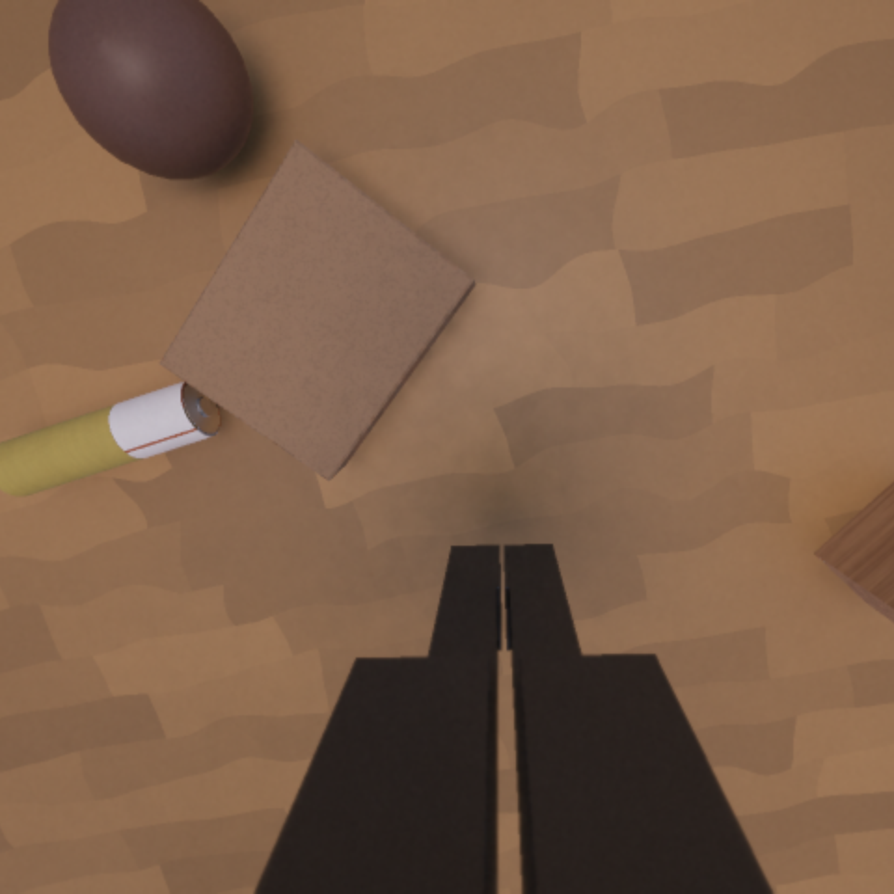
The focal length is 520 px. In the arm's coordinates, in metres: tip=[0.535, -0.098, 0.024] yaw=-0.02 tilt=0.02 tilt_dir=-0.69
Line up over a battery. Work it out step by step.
Battery: at (103, 440)
Going straight down, the gripper lands at: (499, 522)
Error right in the picture ≈ -0.116 m
Error up in the picture ≈ 0.037 m
Picture right, in the arm's axes = (cos(yaw), sin(yaw)) = (cos(-0.02), sin(-0.02)) = (1.000, -0.020)
Picture up, in the arm's axes = (-sin(yaw), cos(yaw)) = (0.020, 1.000)
Move = error right * picture right + error up * picture up = -0.116 * (1.000, -0.020) + 0.037 * (0.020, 1.000) = (-0.115, 0.039) m
Goal = tip + move = (0.535, -0.098) + (-0.115, 0.039) = (0.420, -0.059) m
Length of the move = sqrt((-0.115)^2 + 0.039^2) = 0.121 m
Already lined up (within 0.02 m)? 0.121 >= 0.02, so no
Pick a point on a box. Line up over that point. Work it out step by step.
Box: at (315, 315)
Going straight down, the gripper lands at: (499, 522)
Error right in the picture ≈ -0.049 m
Error up in the picture ≈ 0.070 m
Picture right, in the arm's axes = (cos(yaw), sin(yaw)) = (cos(-0.02), sin(-0.02)) = (1.000, -0.020)
Picture up, in the arm's axes = (-sin(yaw), cos(yaw)) = (0.020, 1.000)
Move = error right * picture right + error up * picture up = -0.049 * (1.000, -0.020) + 0.070 * (0.020, 1.000) = (-0.048, 0.071) m
Goal = tip + move = (0.535, -0.098) + (-0.048, 0.071) = (0.487, -0.027) m
Length of the move = sqrt((-0.048)^2 + 0.071^2) = 0.086 m
Already lined up (within 0.02 m)? 0.086 >= 0.02, so no
